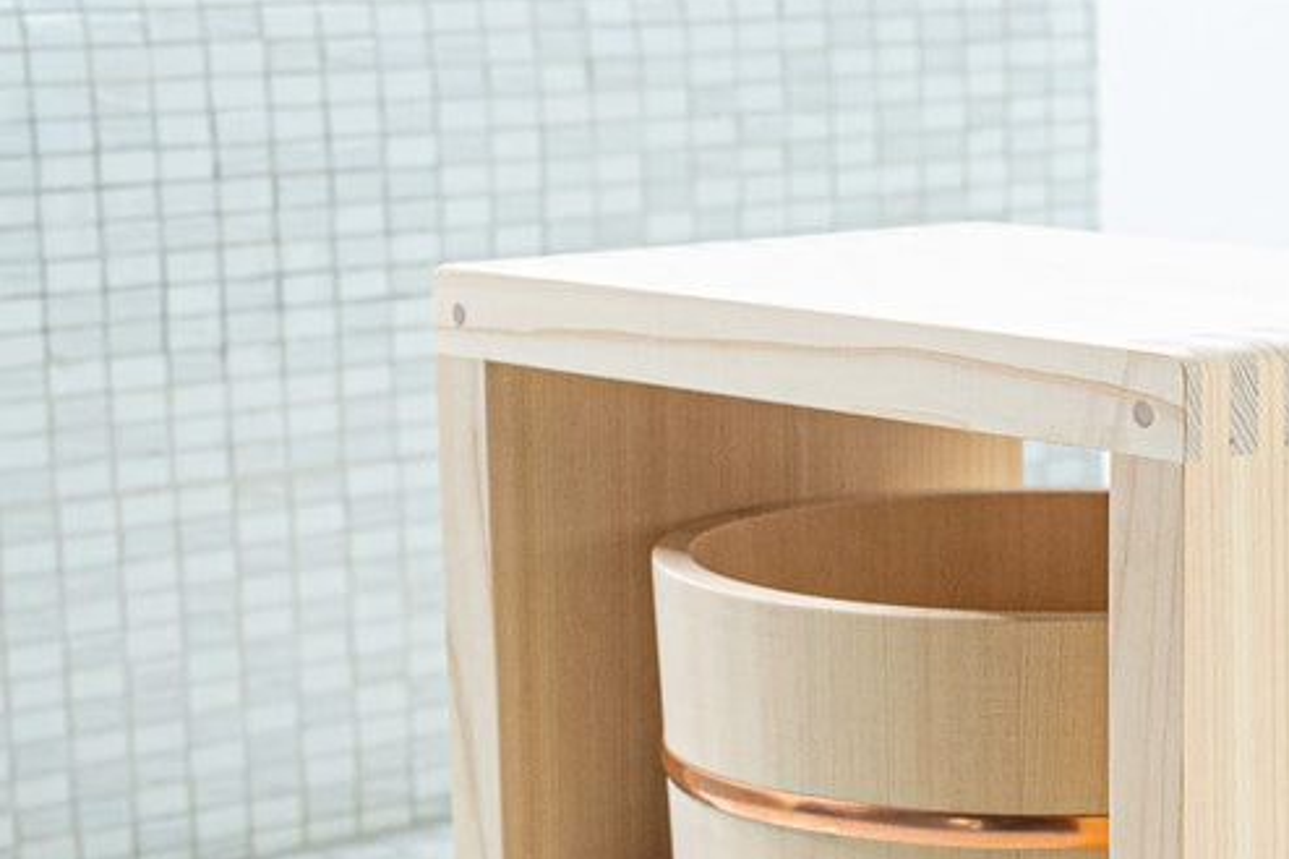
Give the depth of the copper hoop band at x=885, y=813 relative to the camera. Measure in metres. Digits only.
1.54
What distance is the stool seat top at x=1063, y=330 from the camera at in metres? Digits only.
1.45
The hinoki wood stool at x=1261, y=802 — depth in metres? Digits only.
1.45
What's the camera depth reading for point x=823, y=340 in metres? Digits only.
1.51
